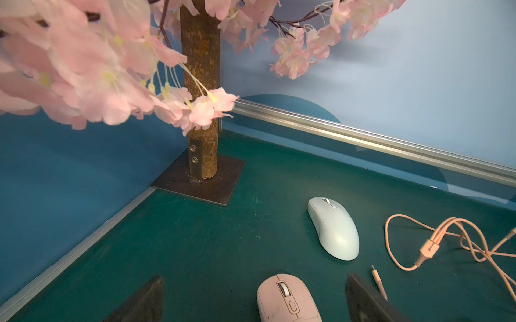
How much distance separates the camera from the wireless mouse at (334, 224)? 27.2cm
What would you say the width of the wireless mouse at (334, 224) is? 5.8cm
